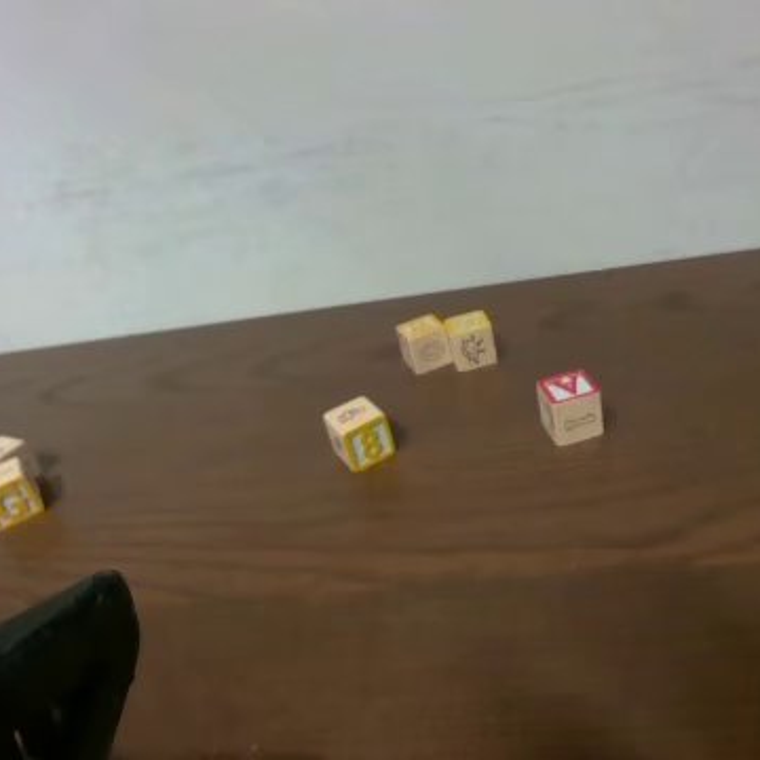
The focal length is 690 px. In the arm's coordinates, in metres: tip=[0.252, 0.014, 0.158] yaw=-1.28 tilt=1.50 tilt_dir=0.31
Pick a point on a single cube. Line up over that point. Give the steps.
Single cube: pixel (359, 431)
Spot straight below the gripper: below the picture
Offset right in the picture ≈ -0.090 m
Offset up in the picture ≈ 0.270 m
Picture right, in the arm's axes = (cos(yaw), sin(yaw)) = (cos(-1.28), sin(-1.28)) = (0.287, -0.958)
Picture up, in the arm's axes = (-sin(yaw), cos(yaw)) = (0.958, 0.287)
Move = offset right × picture right + offset up × picture up = -0.090 × (0.287, -0.958) + 0.270 × (0.958, 0.287) = (0.233, 0.164) m
Target = tip + move = (0.252, 0.014) + (0.233, 0.164) = (0.485, 0.178) m
Length of the move = √(0.233² + 0.164²) = 0.285 m
Lined up already (within 0.02 m)? 0.285 ≥ 0.02, so no
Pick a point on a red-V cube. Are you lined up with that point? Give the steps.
Red-V cube: pixel (571, 406)
Spot straight below the gripper: below the picture
Offset right in the picture ≈ 0.033 m
Offset up in the picture ≈ 0.268 m
Picture right, in the arm's axes = (cos(yaw), sin(yaw)) = (cos(-1.28), sin(-1.28)) = (0.287, -0.958)
Picture up, in the arm's axes = (-sin(yaw), cos(yaw)) = (0.958, 0.287)
Move = offset right × picture right + offset up × picture up = 0.033 × (0.287, -0.958) + 0.268 × (0.958, 0.287) = (0.266, 0.045) m
Target = tip + move = (0.252, 0.014) + (0.266, 0.045) = (0.518, 0.059) m
Length of the move = √(0.266² + 0.045²) = 0.270 m
Lined up (within 0.02 m)? 0.270 ≥ 0.02, so no
